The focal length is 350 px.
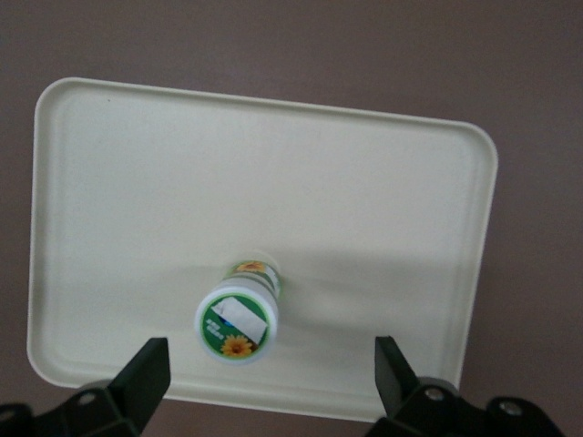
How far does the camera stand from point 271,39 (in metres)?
0.288

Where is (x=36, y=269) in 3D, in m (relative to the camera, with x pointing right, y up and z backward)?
(-0.225, -0.044, -0.302)

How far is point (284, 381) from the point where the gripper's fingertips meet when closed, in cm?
18.7

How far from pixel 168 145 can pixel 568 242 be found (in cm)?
35.6

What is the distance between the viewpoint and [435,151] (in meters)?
0.295

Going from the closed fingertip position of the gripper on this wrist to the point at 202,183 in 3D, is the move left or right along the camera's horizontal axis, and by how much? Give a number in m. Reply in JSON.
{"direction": "left", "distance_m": 0.070}

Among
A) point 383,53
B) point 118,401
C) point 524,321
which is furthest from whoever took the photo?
point 524,321

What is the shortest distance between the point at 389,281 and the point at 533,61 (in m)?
0.220

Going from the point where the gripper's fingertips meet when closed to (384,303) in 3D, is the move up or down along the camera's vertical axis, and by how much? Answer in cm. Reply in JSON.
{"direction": "down", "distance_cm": 2.1}

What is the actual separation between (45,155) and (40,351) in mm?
174

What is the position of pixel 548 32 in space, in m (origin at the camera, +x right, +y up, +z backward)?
(0.208, 0.154, -0.286)

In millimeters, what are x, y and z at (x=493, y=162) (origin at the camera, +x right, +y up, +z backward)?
(165, 47, -292)

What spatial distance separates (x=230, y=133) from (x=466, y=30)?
8.40 inches

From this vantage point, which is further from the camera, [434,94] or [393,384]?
[434,94]

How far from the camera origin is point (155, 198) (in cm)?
30.1

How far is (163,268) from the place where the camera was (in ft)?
1.007

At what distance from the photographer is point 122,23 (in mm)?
288

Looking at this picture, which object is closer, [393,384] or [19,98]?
[393,384]

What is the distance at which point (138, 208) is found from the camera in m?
0.302

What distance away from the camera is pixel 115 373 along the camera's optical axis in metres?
0.315

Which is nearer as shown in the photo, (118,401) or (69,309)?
(118,401)

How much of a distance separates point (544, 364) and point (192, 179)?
1.162ft

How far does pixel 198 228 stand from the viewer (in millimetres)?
303

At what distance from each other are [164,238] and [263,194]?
0.095 meters

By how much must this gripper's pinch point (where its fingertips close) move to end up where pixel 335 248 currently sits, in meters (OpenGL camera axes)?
(0.044, 0.027, -0.150)

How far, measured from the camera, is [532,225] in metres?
0.302

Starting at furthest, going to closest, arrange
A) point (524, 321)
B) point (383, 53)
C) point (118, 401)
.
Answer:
point (524, 321), point (383, 53), point (118, 401)
